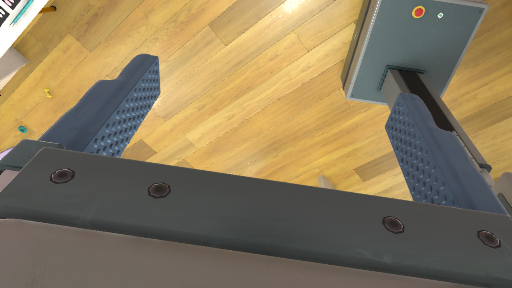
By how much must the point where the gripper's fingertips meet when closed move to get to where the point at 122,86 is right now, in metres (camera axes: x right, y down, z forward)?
(-0.060, 0.003, -0.033)

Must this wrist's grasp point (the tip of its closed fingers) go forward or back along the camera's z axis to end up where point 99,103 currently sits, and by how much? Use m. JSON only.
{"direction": "back", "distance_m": 0.044}

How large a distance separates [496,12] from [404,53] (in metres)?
0.539

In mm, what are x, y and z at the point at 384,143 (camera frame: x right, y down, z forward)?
(790, -3, 2086)

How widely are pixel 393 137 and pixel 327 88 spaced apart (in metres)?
1.802

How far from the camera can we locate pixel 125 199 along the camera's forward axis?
0.069 meters

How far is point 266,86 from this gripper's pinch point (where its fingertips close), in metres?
1.787

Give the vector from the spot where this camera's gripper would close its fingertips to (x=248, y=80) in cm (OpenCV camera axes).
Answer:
(-5.2, -33.3, 174.8)

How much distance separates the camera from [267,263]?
6.1cm

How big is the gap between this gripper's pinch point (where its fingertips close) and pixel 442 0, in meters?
1.491

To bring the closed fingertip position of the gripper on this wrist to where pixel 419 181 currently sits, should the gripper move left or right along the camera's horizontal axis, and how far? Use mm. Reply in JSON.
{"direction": "right", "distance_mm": 51}

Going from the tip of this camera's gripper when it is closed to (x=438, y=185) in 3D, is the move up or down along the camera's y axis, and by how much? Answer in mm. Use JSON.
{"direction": "down", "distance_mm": 38}

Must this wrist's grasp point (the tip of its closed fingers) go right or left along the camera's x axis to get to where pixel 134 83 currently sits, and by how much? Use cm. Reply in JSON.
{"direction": "left", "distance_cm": 5.7}

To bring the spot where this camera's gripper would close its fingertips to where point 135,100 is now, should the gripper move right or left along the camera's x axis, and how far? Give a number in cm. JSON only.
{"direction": "left", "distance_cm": 5.7}

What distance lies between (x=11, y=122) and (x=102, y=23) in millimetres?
1047

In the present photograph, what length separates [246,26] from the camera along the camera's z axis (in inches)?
68.08

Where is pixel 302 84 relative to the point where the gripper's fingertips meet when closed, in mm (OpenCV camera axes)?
(250, -308, 1734)

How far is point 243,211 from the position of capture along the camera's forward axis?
0.070m

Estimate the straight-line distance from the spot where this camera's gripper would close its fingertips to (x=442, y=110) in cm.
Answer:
128.6

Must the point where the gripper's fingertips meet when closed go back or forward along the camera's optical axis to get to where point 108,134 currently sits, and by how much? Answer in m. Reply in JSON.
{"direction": "back", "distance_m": 0.047}
